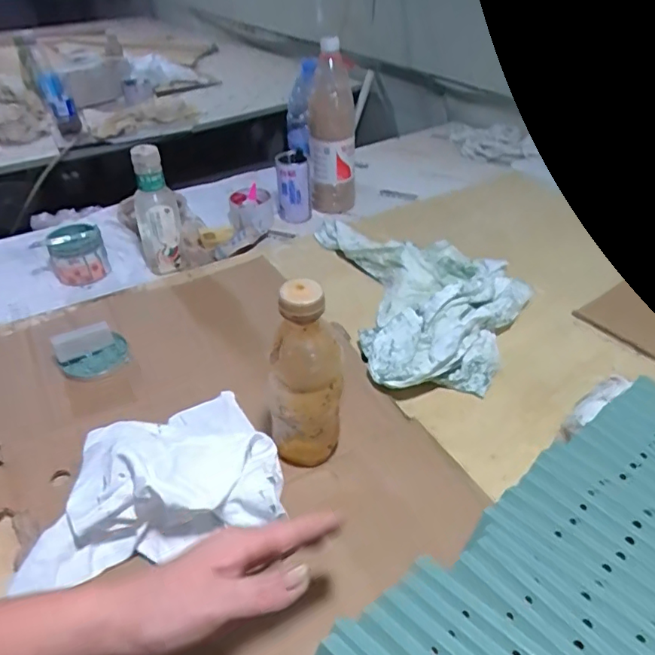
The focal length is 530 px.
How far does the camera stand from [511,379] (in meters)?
0.654

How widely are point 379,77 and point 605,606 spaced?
160.4cm

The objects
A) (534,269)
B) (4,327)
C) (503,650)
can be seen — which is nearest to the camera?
(503,650)

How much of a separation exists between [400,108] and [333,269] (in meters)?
0.929

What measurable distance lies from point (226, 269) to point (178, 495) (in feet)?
1.630

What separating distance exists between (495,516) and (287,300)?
22.8 cm

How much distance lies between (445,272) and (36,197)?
47.98 inches

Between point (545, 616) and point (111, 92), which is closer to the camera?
point (545, 616)

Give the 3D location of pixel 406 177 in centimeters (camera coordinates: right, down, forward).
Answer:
(17.8, -34.0, 120.0)

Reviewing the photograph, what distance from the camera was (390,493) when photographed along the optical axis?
545mm

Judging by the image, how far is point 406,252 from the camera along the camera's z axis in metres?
0.799

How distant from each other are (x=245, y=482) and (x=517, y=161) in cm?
102.7

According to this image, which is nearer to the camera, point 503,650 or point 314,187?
point 503,650

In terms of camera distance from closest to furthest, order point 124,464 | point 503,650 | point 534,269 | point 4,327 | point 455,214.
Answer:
point 503,650 → point 124,464 → point 4,327 → point 534,269 → point 455,214

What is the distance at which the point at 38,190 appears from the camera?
1.464m

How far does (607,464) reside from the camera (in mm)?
385

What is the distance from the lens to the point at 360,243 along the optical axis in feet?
2.837

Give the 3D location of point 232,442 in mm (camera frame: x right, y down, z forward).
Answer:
(-96, 116, 537)

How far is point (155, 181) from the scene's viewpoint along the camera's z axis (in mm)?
826

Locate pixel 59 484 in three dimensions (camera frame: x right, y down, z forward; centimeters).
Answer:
(-28.0, 16.4, 55.5)

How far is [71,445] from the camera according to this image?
58.5cm

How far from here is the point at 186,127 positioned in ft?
5.135

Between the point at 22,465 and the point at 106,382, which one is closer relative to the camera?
the point at 22,465
